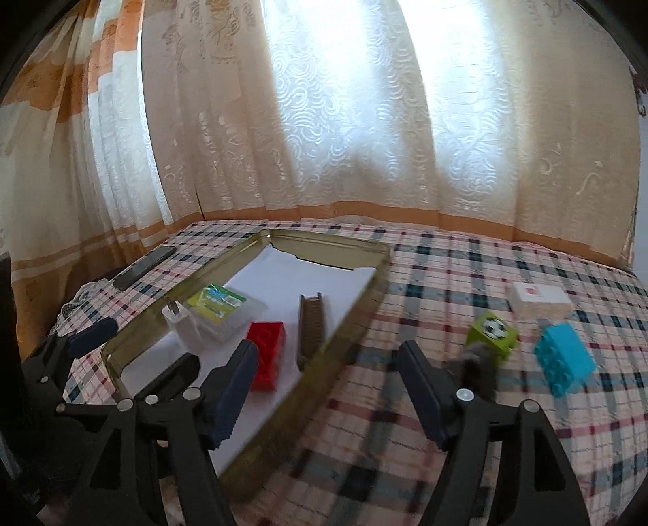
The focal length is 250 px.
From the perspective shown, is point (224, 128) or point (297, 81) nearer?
point (297, 81)

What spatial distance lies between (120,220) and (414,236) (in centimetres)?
108.1

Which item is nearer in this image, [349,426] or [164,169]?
[349,426]

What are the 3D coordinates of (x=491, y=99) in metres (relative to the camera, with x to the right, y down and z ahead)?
(0.252, -0.274, 0.242)

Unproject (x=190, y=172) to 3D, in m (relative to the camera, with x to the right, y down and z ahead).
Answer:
(-0.368, -0.287, 0.554)

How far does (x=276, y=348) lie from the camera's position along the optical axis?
203 mm

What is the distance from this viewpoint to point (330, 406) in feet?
0.58

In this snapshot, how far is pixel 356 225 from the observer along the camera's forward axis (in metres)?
0.47

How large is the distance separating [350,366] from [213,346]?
5.57 inches

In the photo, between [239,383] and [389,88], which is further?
[389,88]

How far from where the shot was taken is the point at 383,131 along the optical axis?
361mm

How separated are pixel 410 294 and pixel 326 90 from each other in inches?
15.31

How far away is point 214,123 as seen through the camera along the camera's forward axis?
44.7 cm

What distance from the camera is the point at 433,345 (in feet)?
0.71

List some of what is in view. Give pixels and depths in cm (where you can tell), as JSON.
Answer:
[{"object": "green label", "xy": [221, 306], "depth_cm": 24.7}, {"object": "dark phone", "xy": [144, 267], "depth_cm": 41.8}, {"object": "gold-rimmed tray", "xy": [348, 324], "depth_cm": 19.5}, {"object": "white box", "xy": [541, 302]}, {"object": "red brick", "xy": [267, 352], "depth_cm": 19.9}, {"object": "green cube", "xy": [492, 334], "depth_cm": 17.4}]

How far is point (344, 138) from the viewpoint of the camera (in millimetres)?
422

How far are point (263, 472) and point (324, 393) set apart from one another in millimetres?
79

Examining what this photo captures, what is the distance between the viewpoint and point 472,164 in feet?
1.07
